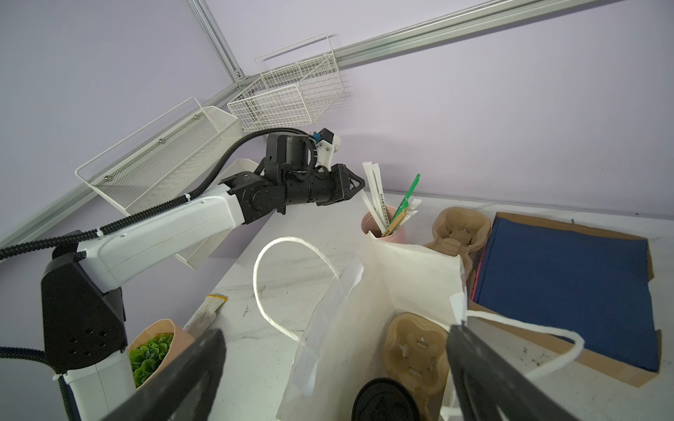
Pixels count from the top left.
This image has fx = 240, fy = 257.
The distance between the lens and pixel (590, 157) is 45 cm.
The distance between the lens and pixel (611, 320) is 34 cm.
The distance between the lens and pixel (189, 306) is 73 cm.
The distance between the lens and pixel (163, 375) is 7 cm.
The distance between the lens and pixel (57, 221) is 49 cm.
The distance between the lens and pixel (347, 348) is 34 cm.
